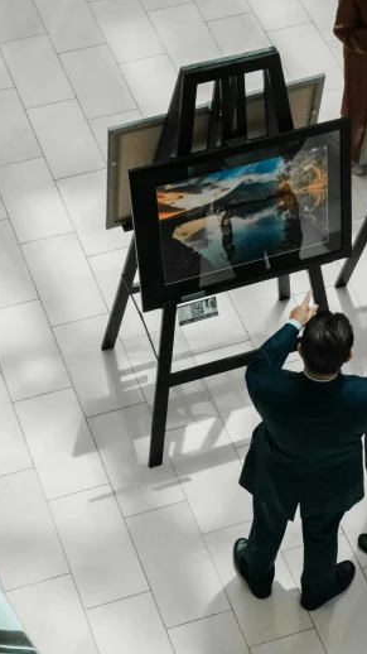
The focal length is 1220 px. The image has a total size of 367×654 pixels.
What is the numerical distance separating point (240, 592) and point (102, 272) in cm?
183

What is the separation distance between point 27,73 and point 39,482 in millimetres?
2684

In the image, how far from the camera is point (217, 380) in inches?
220

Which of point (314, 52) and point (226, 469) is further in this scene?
point (314, 52)

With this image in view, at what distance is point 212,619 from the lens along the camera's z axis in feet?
15.8

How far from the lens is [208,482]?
17.2ft

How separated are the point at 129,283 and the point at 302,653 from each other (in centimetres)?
167

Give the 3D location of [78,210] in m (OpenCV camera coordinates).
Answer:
(-0.53, -0.59, 6.25)

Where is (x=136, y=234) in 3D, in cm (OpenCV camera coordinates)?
(-17, -34, 455)

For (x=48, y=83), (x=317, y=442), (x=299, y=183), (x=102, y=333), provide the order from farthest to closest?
(x=48, y=83) → (x=102, y=333) → (x=299, y=183) → (x=317, y=442)

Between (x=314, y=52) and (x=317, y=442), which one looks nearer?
(x=317, y=442)

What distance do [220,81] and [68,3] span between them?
317 cm

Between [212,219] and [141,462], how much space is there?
123 cm

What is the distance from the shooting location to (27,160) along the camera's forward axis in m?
6.47

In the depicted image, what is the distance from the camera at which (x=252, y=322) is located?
5788 mm

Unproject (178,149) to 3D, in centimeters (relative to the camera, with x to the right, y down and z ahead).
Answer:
(-2, -66, 455)

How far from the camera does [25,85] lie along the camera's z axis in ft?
22.5

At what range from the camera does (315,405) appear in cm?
382

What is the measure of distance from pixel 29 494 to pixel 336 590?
135 centimetres

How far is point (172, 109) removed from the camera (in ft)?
14.8

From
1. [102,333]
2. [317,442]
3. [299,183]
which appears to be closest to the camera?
[317,442]

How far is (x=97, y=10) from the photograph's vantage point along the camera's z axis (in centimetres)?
726
